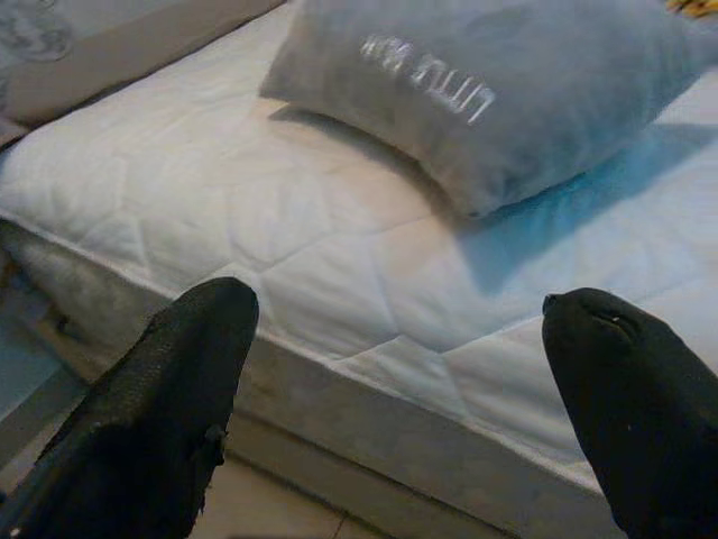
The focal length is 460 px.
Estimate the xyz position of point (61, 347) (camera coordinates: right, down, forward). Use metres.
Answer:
(-0.611, 0.154, 0.921)

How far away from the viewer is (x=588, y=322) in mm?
85

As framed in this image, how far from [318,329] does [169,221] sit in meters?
0.219

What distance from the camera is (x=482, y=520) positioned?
19.51 inches

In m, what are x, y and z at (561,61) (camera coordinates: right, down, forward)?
(0.131, -0.139, 0.301)

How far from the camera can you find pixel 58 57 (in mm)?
731

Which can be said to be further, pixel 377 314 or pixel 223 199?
pixel 223 199

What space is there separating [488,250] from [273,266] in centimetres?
19.5

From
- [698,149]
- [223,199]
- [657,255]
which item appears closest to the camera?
[657,255]

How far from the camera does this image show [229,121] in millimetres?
609

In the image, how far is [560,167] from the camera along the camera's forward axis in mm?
317

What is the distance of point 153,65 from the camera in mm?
844

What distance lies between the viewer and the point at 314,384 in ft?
1.531

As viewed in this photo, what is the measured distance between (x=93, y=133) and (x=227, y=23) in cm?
42.1

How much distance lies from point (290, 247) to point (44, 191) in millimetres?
410

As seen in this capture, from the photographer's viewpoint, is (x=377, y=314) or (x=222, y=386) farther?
(x=377, y=314)

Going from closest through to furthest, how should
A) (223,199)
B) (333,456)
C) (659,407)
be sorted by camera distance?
1. (659,407)
2. (223,199)
3. (333,456)

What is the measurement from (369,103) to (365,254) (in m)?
0.132

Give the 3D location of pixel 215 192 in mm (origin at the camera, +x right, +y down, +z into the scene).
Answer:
(-161, -85, 499)

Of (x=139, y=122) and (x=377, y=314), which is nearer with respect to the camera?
(x=377, y=314)

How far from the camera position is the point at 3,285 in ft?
2.515

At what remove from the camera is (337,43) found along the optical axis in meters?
0.422

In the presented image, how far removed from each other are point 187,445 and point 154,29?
0.969 metres
